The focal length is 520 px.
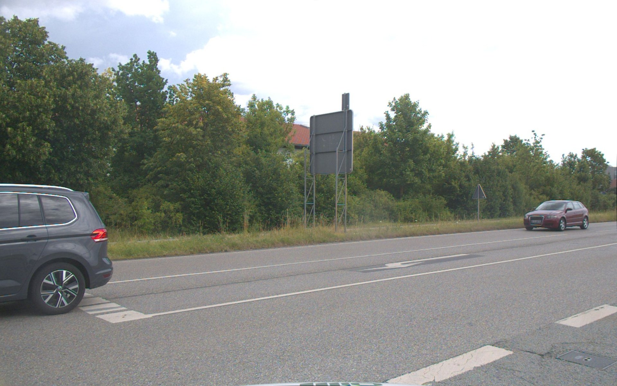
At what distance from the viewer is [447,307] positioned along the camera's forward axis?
7085 millimetres

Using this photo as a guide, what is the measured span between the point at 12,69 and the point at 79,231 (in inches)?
625

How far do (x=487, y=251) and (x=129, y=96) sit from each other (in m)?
22.0

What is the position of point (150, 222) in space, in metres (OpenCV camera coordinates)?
(-7.02, 1.32, 22.36)

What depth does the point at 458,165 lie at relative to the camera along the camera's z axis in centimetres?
3985

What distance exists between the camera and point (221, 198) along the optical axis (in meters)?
23.5

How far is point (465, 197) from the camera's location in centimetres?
3748

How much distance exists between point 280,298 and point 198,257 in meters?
6.82

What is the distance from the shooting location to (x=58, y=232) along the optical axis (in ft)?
22.4

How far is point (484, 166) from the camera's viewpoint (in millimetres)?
40285

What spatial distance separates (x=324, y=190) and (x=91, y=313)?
2196cm

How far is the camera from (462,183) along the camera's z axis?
37.6 metres

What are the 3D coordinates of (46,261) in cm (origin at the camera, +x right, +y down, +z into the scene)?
(-345, 88, 671)

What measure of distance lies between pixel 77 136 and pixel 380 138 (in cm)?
2392

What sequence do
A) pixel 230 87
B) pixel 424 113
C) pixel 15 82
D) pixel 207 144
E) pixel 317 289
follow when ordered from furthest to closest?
1. pixel 424 113
2. pixel 230 87
3. pixel 207 144
4. pixel 15 82
5. pixel 317 289

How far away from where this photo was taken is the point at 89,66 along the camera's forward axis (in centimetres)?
2076

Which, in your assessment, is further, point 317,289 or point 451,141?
point 451,141

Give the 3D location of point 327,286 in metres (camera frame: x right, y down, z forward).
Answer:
(0.24, 1.60, 9.06)

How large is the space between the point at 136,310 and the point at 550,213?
74.2 ft

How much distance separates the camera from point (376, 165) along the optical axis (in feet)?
116

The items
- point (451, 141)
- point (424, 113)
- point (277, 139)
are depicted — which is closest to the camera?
point (277, 139)

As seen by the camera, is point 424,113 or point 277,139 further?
point 424,113

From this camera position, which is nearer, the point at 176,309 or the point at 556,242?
the point at 176,309
